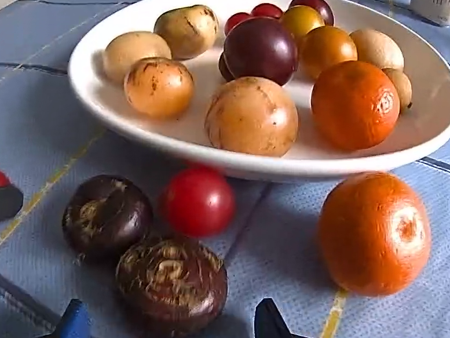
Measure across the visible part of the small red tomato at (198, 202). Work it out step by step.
Real size ≈ 3.0 cm
Opposite edges: (160, 202), (235, 202)
Size in the image = 235 − 160 = 75 px
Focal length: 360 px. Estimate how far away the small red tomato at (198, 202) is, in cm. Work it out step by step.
Distance from the camera = focal length × real size / size in the image = 360 × 3.0 / 75 = 14.4 cm
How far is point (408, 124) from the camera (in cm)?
16.8
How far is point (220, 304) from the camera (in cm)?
12.4
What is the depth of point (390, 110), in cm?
13.9
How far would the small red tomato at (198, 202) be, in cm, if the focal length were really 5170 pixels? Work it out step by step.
Distance from the camera = focal length × real size / size in the image = 5170 × 3.0 / 75 = 206.8 cm
